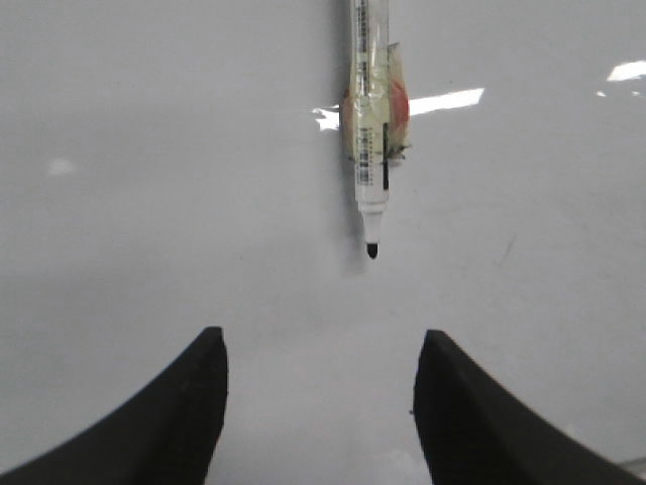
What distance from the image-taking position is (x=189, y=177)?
223mm

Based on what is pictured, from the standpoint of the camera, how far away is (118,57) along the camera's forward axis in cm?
21.3

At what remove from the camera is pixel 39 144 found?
0.217 meters

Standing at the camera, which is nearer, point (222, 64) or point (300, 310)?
point (222, 64)

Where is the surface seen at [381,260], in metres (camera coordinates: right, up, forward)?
(0.027, -0.018, 0.237)

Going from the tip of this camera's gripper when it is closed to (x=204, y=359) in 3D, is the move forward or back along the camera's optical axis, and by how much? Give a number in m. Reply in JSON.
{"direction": "back", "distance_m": 0.022}

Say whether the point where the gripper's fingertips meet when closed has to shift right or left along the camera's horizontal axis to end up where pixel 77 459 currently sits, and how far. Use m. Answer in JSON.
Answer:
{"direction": "left", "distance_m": 0.031}

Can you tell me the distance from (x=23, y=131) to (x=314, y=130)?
0.125 meters

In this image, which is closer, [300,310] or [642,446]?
[300,310]

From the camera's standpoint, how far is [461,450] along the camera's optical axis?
0.087 m

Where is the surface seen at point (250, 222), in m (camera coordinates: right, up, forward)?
(-0.034, 0.000, 0.229)

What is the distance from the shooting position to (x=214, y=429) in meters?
0.103

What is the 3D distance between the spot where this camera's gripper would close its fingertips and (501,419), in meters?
0.047

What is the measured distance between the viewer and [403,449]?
10.09 inches

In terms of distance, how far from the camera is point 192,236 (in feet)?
0.747

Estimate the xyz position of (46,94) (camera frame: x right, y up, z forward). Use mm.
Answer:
(-118, 54, 214)

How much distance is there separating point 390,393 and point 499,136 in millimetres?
135

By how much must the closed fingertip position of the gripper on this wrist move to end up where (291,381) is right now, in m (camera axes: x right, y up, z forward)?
(-0.015, -0.045, 0.128)

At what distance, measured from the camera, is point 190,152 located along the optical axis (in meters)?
0.221

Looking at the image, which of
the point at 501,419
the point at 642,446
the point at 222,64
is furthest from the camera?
the point at 642,446

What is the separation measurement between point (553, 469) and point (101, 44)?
220 mm

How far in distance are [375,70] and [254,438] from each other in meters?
0.182

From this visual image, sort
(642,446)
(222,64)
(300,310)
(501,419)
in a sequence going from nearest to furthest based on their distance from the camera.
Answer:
(501,419), (222,64), (300,310), (642,446)

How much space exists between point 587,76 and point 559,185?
2.00 inches

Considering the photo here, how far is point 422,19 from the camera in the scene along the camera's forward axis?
22.0 cm

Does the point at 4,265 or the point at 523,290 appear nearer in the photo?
the point at 4,265
